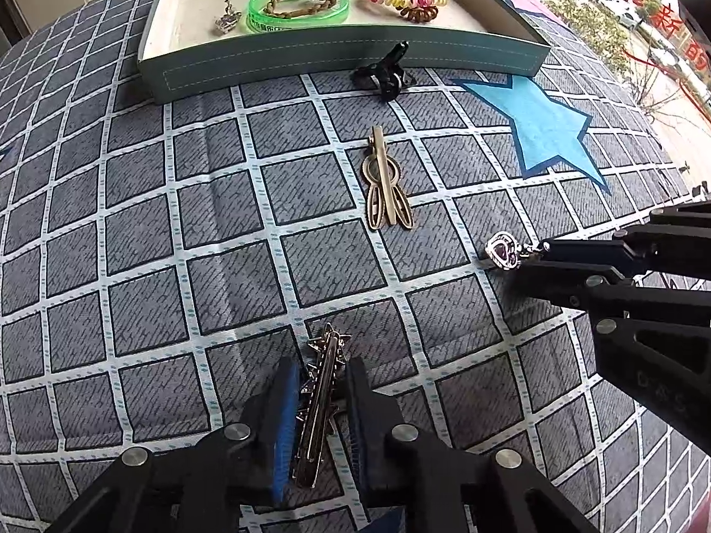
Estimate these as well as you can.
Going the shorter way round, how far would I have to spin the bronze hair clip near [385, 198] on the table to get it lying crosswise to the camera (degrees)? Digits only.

82

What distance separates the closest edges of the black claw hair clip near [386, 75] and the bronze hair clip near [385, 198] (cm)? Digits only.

3.2

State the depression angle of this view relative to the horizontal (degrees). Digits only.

69

